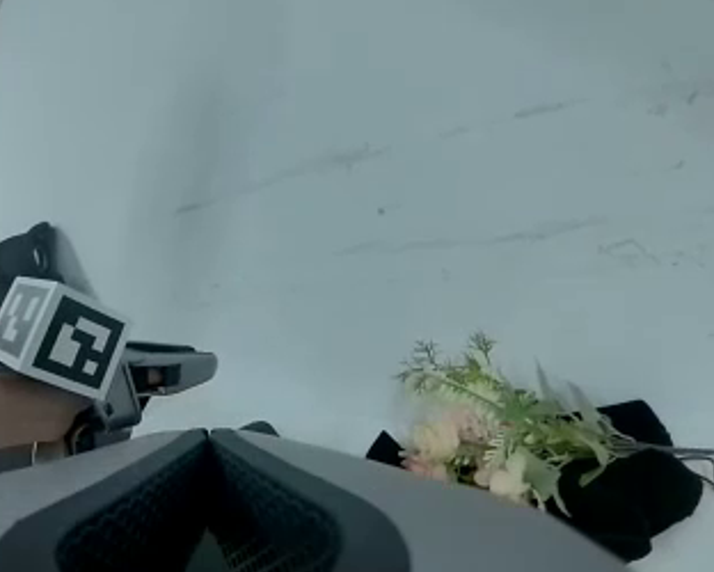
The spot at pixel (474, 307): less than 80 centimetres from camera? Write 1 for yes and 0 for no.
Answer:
1
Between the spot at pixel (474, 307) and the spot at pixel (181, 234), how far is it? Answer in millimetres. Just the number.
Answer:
428
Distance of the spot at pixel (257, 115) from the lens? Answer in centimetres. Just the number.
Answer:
40.8
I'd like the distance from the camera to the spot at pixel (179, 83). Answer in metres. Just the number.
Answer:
0.433
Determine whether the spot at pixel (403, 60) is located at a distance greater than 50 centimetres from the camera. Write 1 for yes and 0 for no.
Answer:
0
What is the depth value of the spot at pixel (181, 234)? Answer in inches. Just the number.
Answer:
19.7
